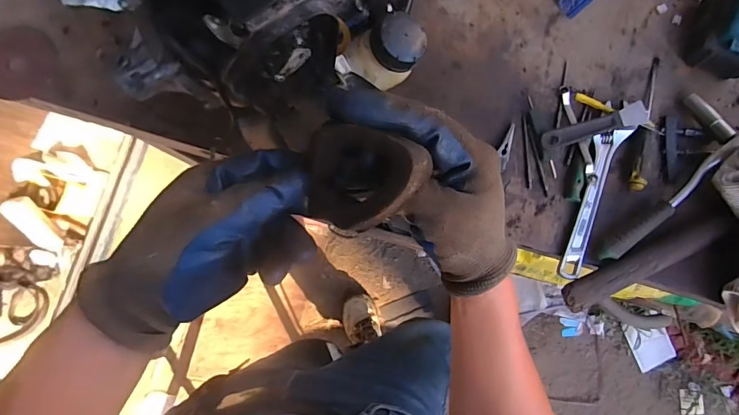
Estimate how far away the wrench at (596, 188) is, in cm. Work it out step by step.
Opposite edges: (637, 100), (561, 277)
Real size across the line of sight: about 25.1 cm
Apparent size = sqrt((637 - 561)^2 + (277 - 100)^2) = 193 px
Focal length: about 410 px
Depth = focal length * real size / apparent size = 410 * 25.1 / 193 = 53.3 cm
